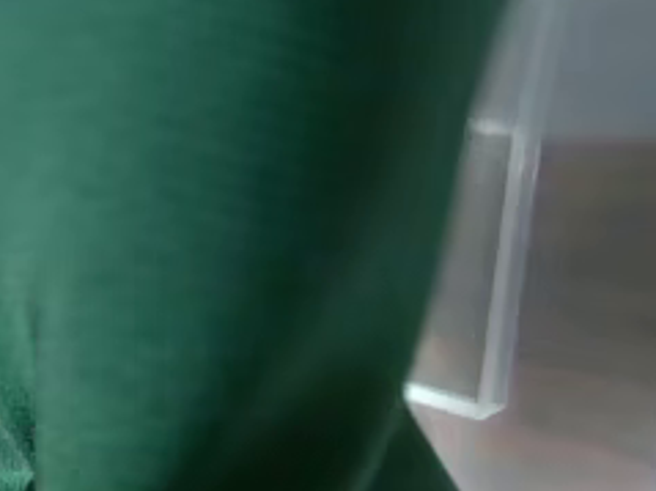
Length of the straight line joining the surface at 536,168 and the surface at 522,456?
about 6.6 cm
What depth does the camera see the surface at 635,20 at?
about 20.3 cm
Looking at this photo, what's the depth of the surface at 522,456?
about 21.6 cm
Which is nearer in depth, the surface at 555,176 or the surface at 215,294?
the surface at 215,294
